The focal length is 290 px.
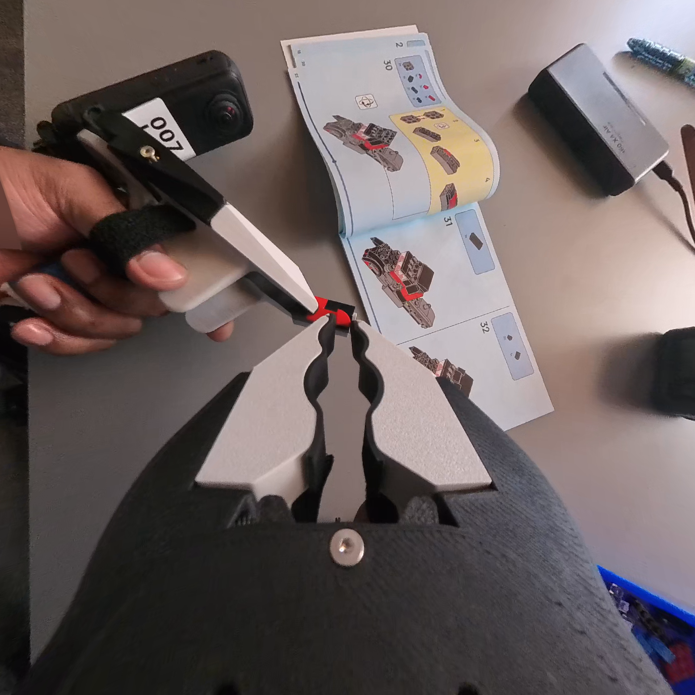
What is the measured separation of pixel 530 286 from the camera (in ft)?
0.836

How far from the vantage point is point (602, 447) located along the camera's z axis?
0.249 m

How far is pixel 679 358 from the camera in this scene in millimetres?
244

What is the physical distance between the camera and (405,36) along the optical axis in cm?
26.2

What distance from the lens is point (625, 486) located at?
0.812 ft

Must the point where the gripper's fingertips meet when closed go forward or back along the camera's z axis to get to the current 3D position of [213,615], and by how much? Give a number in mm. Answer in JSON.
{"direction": "back", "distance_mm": 110}

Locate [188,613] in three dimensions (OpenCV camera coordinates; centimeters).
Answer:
(-2.3, 3.9, 4.3)

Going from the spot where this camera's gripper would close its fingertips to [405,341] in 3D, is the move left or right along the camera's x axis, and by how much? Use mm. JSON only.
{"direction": "right", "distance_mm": 48}

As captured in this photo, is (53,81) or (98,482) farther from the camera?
(53,81)

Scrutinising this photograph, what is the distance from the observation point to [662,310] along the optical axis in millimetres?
269

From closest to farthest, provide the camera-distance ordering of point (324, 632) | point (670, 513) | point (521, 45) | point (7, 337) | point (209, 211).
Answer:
1. point (324, 632)
2. point (209, 211)
3. point (7, 337)
4. point (670, 513)
5. point (521, 45)

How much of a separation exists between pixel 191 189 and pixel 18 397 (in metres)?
0.209

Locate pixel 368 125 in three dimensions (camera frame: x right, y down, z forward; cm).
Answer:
(1.7, -18.0, 23.6)

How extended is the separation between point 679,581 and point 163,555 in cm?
40.0

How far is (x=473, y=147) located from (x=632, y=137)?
164mm

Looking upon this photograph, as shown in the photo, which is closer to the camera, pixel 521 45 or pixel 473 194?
pixel 473 194

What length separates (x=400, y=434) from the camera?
7.6 centimetres

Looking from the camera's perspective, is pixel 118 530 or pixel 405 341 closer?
pixel 118 530

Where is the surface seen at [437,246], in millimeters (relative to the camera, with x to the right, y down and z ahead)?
(76, -85, 246)

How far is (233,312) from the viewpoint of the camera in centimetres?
17.6

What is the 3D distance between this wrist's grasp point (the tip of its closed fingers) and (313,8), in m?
0.299

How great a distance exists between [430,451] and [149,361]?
0.216 meters

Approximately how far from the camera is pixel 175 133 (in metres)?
0.189

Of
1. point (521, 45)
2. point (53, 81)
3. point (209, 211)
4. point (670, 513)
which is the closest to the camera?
point (209, 211)

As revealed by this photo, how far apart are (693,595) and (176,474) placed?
416mm

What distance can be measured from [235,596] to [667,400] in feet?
1.151

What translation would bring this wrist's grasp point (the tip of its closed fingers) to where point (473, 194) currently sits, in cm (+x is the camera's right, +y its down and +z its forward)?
(9.9, -10.4, 7.4)
